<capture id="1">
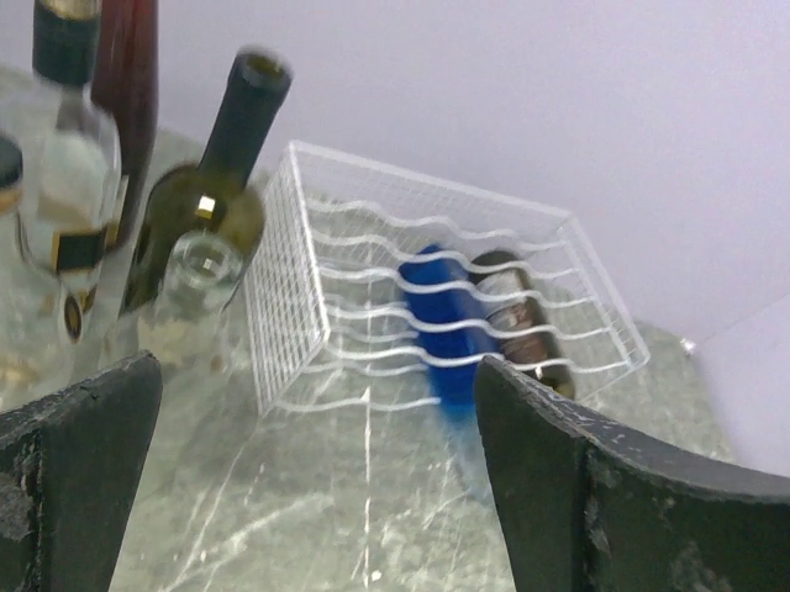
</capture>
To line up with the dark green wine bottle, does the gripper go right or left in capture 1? left
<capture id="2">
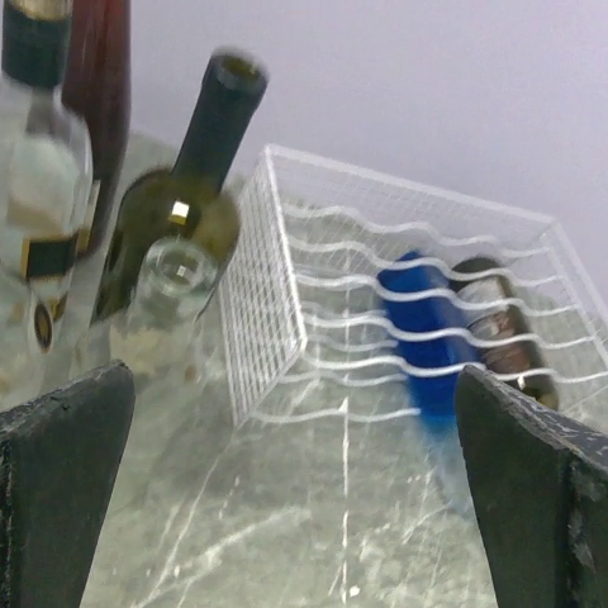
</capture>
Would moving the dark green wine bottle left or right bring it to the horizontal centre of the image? right
